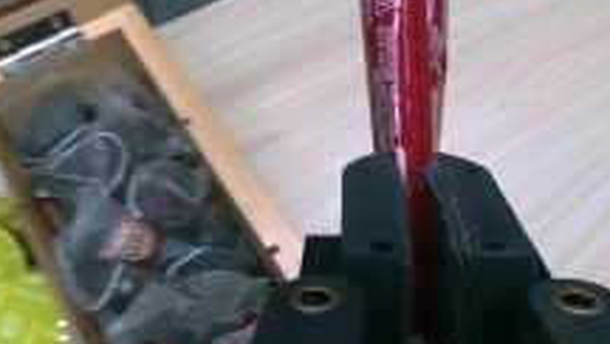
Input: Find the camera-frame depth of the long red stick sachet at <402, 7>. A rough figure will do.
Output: 10 cm
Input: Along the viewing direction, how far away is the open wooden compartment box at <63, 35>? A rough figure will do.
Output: 28 cm
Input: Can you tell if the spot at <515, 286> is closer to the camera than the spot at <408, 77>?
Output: Yes
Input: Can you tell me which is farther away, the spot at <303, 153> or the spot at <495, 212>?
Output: The spot at <303, 153>
